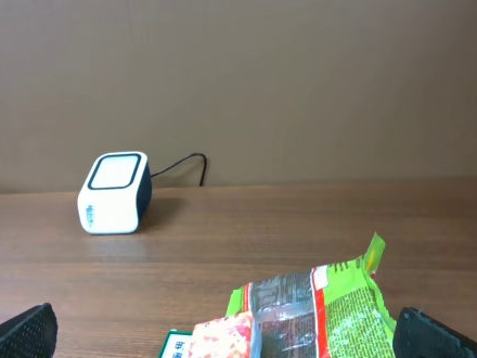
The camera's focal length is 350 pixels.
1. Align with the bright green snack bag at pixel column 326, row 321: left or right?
right
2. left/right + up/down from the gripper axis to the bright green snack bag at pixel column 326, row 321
right by 0.074 m / down by 0.122 m
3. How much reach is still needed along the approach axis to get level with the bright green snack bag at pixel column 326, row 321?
0.125 m
